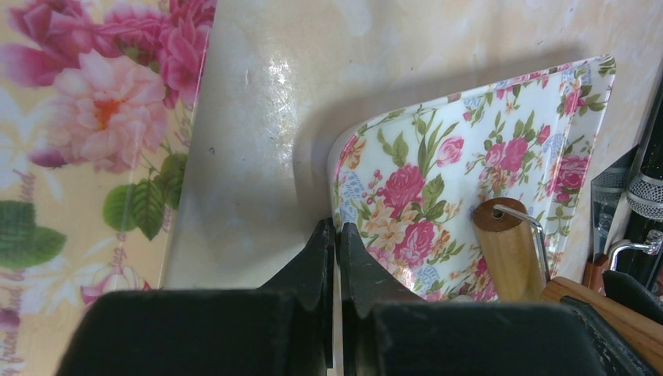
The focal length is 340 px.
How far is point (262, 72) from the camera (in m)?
0.113
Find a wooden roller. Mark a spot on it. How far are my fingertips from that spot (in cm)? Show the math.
Where the fingertips would meet: at (337, 232), depth ≈ 14.9 cm
Wooden roller: at (503, 231), depth ≈ 19.2 cm
Forward = object depth − fingertip depth = 19.2 − 14.9 = 4.3 cm
Right of the fingertips ≈ 9.5 cm
Down from the fingertips ≈ 0.5 cm
Total distance = √(forward² + right² + down²) = √(4.3² + 9.5² + 0.5²) = 10.4 cm
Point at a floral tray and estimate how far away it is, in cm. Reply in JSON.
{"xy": [493, 141], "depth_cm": 19.3}
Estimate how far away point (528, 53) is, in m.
0.186
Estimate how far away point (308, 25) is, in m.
0.116
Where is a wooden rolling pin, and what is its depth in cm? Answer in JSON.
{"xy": [639, 329], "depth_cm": 15.9}
